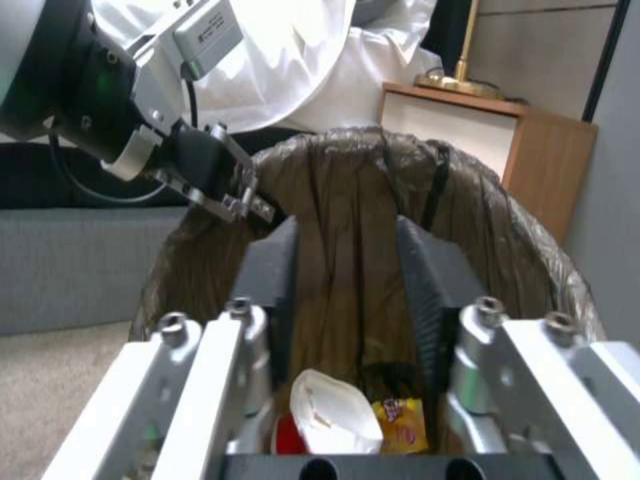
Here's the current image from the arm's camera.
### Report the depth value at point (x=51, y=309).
~58.8 cm

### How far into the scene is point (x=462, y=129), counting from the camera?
~62.8 cm

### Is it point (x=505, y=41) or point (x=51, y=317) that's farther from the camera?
point (x=505, y=41)

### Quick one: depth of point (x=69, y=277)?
~58.6 cm

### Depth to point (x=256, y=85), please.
~60.9 cm

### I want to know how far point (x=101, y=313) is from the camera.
~62.8 cm

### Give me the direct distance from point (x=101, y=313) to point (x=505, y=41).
~108.3 cm

